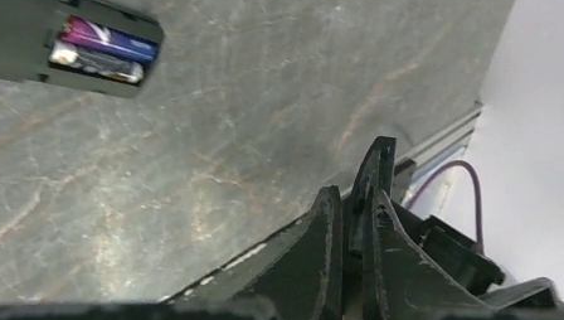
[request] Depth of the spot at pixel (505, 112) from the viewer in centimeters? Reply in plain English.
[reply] Estimated at 73.7 centimetres.
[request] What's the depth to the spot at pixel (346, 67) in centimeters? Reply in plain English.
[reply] Roughly 40.7 centimetres from the viewpoint.
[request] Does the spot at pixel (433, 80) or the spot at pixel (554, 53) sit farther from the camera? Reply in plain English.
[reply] It would be the spot at pixel (554, 53).
